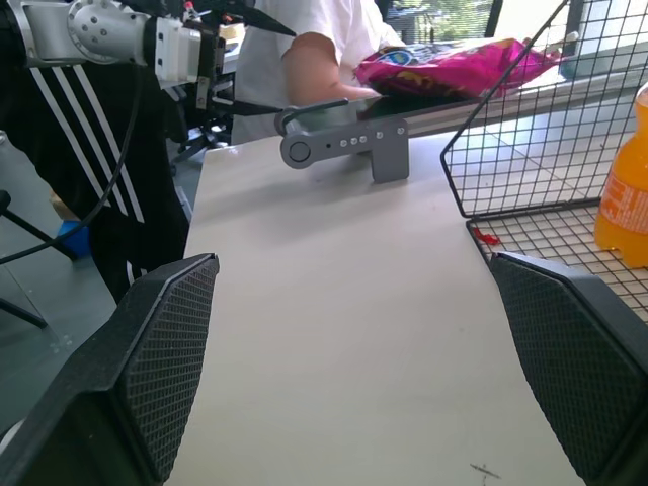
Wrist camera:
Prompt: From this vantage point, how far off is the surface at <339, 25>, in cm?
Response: 78.4 cm

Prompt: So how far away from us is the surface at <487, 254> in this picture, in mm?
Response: 331 mm

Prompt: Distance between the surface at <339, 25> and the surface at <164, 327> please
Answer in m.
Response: 0.845 m

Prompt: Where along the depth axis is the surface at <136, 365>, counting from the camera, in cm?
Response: 5.9 cm

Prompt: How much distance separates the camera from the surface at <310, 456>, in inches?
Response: 8.5 in

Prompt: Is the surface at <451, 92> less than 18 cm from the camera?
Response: no

